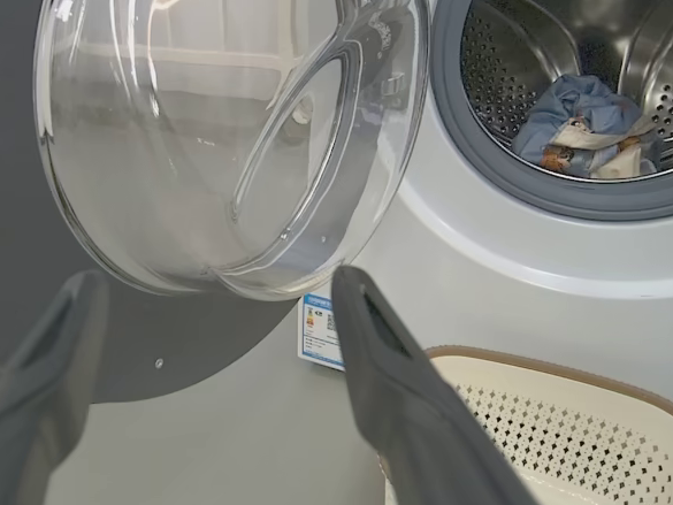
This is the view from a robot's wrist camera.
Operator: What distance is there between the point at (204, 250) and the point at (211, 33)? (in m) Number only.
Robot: 0.116
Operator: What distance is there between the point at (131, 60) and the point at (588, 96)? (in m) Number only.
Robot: 0.553
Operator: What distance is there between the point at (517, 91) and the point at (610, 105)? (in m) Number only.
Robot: 0.130
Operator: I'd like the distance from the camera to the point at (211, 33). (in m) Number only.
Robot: 0.273
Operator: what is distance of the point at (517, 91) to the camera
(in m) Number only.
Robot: 0.747
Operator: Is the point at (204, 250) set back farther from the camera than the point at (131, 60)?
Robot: Yes.
